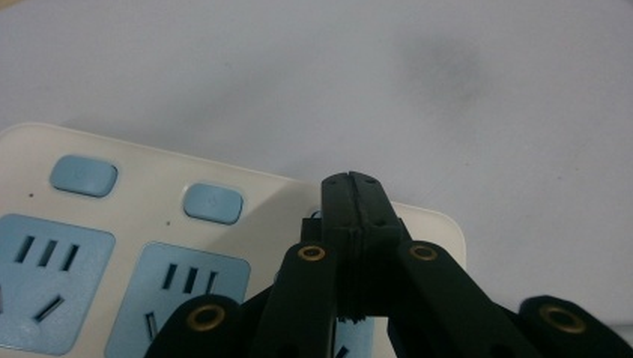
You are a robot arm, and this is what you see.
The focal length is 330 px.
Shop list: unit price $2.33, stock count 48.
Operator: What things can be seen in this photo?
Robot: A cream power strip with blue sockets and buttons, a white surface, and the black gripper.
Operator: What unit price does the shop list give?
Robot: The unit price given is $2.33.
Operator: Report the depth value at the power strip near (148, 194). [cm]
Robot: 10.7 cm
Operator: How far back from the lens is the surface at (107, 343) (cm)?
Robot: 9.1 cm
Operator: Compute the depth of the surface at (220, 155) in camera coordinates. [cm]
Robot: 14.7 cm
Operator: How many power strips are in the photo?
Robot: Just one.
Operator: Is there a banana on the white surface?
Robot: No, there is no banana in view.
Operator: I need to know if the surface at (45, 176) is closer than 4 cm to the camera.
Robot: no
